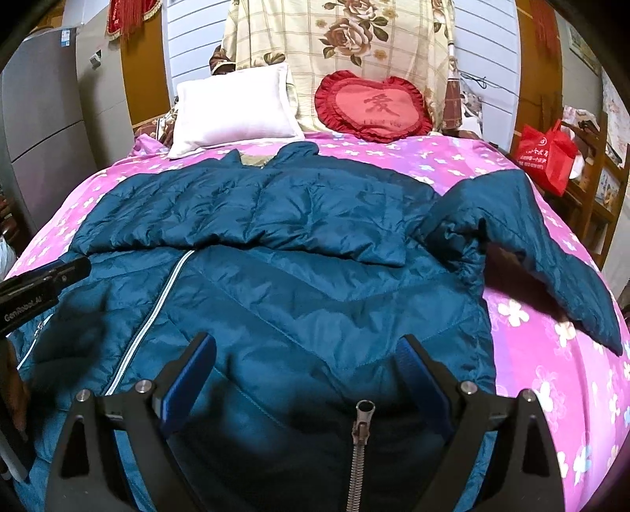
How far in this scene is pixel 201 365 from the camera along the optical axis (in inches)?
3.76

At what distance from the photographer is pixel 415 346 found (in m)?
0.098

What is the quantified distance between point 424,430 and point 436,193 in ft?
0.976

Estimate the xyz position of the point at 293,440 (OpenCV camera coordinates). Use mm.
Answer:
(-6, 89, 102)

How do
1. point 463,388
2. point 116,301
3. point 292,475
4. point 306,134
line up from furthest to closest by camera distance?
point 306,134
point 116,301
point 292,475
point 463,388

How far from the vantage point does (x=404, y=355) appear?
0.104 meters

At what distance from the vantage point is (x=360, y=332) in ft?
0.482

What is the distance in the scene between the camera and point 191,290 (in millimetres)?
179

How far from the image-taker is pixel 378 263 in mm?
197

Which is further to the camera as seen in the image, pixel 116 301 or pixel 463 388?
pixel 116 301

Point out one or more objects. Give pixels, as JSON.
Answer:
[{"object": "grey cabinet", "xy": [43, 118]}, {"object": "red bag", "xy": [547, 154]}]

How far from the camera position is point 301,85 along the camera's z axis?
71.1cm

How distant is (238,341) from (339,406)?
73mm

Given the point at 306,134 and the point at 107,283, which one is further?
the point at 306,134

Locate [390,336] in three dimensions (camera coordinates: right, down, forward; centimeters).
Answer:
(5.5, 4.3, 14.5)

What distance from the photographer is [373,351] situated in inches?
5.48

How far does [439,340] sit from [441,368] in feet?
0.234

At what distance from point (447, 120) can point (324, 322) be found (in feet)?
2.998
